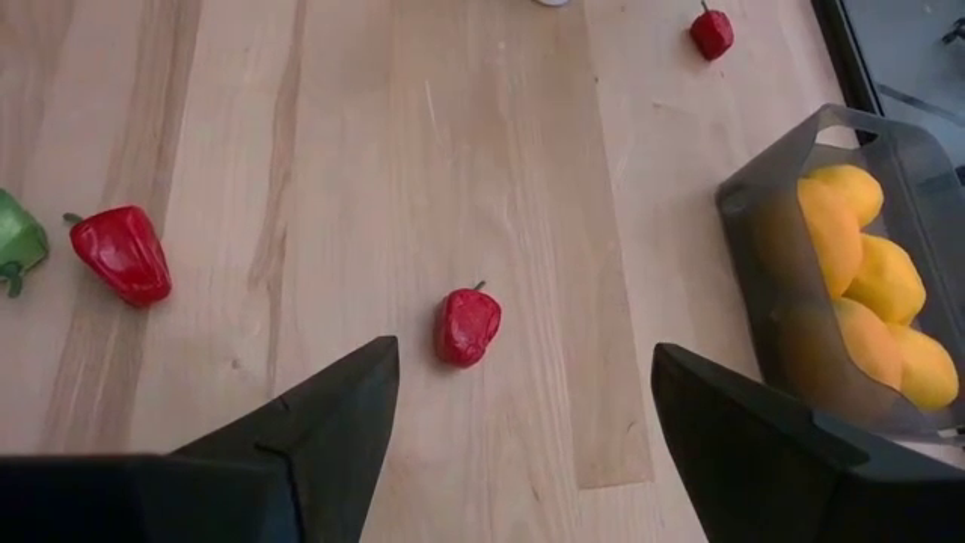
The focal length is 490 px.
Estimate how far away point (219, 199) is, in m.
0.214
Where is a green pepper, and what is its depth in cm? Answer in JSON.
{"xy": [24, 248], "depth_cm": 16.9}
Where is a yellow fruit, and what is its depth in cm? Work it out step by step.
Position in the image: (929, 376)
Opposite edges: (919, 332), (934, 409)
Size in the image = √((934 - 919)² + (409 - 332)²) = 78 px
True size ≈ 4.7 cm
Distance = focal length × true size / size in the image = 490 × 4.7 / 78 = 29.5 cm
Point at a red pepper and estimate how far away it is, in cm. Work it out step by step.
Position in the image: (115, 242)
Opposite edges: (103, 211), (141, 306)
Size in the image = √((141 - 103)² + (306 - 211)²) = 102 px
True size ≈ 3.7 cm
Distance = focal length × true size / size in the image = 490 × 3.7 / 102 = 17.8 cm
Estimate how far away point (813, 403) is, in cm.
28.4
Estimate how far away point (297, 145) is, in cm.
23.6
